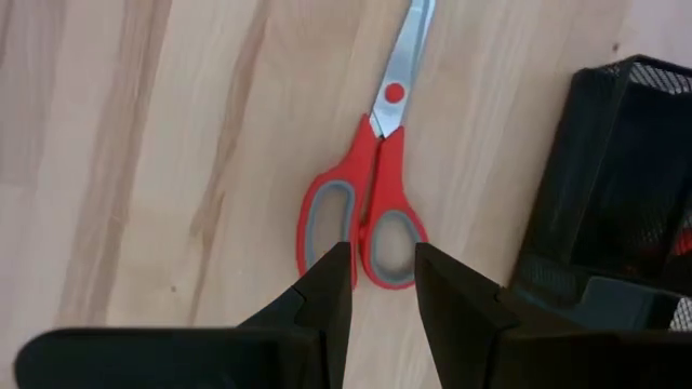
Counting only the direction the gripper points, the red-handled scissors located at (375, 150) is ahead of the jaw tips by 9.0 centimetres.
